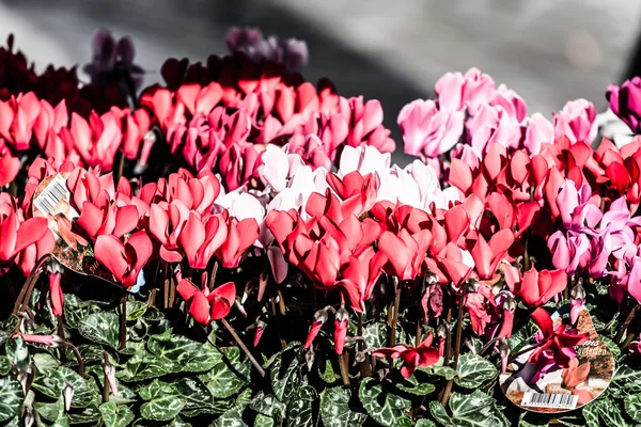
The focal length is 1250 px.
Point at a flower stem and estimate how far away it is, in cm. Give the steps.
Location: (456, 344)
Edge pixels: (443, 406), (464, 282)
Size in pixels = sqrt((464 - 443)**2 + (406 - 282)**2) = 126 px
Real size ~ 7.4 cm
Depth = focal length * real size / size in pixels = 1250 * 7.4 / 126 = 73.4 cm
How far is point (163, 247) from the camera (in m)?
0.73
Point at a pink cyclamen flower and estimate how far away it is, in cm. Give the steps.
Location: (411, 354)
Edge pixels: (373, 356), (437, 353)
Size in pixels = sqrt((437 - 373)**2 + (356 - 353)**2) = 64 px
Real size ~ 3.5 cm
Depth = focal length * real size / size in pixels = 1250 * 3.5 / 64 = 68.4 cm
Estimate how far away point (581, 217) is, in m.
0.77
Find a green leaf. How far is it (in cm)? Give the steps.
Location: (184, 353)
Edge pixels: (147, 344), (218, 362)
Size in pixels = sqrt((218 - 147)**2 + (362 - 344)**2) = 73 px
Real size ~ 4.4 cm
Depth = focal length * real size / size in pixels = 1250 * 4.4 / 73 = 75.3 cm
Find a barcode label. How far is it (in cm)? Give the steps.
Location: (549, 400)
Edge pixels: (522, 399), (578, 400)
Size in pixels = sqrt((578 - 522)**2 + (400 - 399)**2) = 56 px
Real size ~ 3.3 cm
Depth = focal length * real size / size in pixels = 1250 * 3.3 / 56 = 73.7 cm
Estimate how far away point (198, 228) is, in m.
0.71
